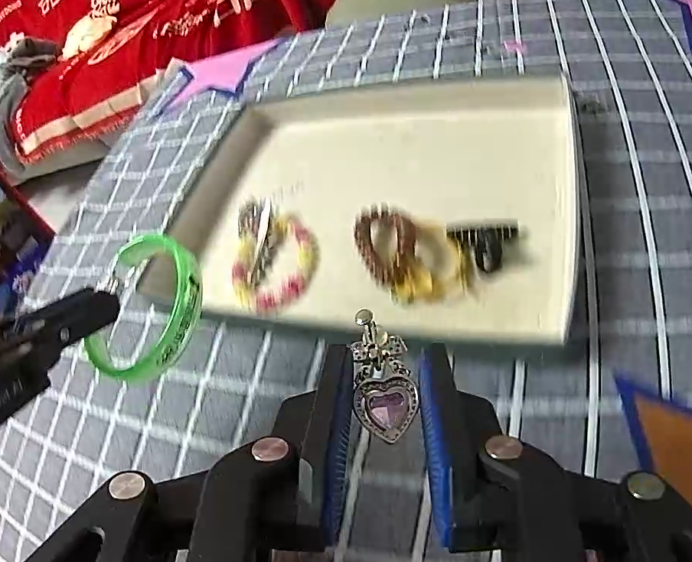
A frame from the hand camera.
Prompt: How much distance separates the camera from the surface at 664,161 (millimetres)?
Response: 258 millimetres

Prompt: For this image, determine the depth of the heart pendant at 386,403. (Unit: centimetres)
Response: 12.5 centimetres

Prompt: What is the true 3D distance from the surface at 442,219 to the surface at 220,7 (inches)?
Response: 34.4 inches

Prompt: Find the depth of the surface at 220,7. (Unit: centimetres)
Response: 88.1 centimetres

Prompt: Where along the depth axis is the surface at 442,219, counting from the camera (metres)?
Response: 0.298 metres

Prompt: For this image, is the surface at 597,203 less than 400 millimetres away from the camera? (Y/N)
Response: Y

